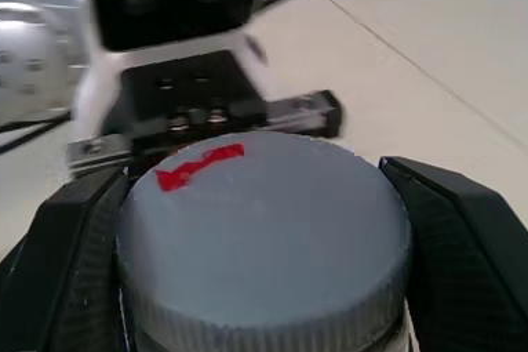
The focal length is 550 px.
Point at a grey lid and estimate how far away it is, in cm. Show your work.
Pixel: (258, 243)
Endpoints: (120, 250), (408, 250)
Span in pixels = 408 - 120 = 288 px
Actual span ≈ 4.3 cm
Depth = focal length · actual span / span in pixels = 550 · 4.3 / 288 = 8.2 cm
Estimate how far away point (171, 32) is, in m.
0.149
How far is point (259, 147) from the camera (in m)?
0.102
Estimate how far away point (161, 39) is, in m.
0.150
